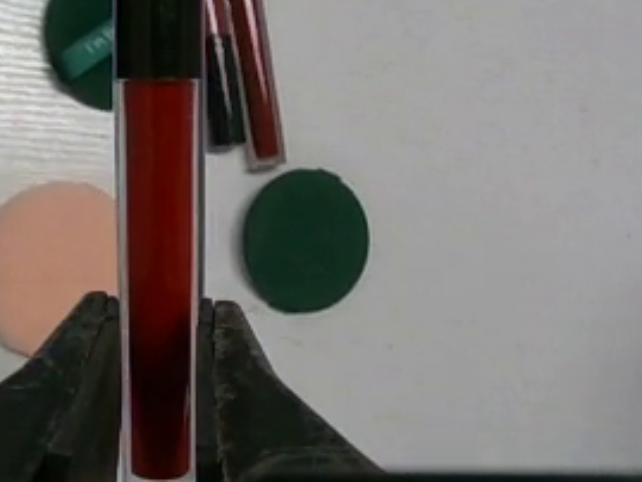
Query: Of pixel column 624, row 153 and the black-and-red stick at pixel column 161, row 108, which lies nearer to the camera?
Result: Of pixel column 624, row 153 and the black-and-red stick at pixel column 161, row 108, nearest the camera position is the black-and-red stick at pixel column 161, row 108.
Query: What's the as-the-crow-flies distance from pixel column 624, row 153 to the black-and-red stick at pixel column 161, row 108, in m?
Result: From pixel column 624, row 153 to the black-and-red stick at pixel column 161, row 108 it is 0.331 meters.
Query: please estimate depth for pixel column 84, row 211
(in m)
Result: The range from the camera to pixel column 84, row 211 is 0.308 meters.
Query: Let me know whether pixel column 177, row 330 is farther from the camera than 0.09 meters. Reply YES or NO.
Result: YES.
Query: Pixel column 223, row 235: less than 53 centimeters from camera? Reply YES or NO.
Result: YES.
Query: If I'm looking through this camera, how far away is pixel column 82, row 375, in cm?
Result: Relative to the camera, pixel column 82, row 375 sits at a depth of 10.5 centimeters.
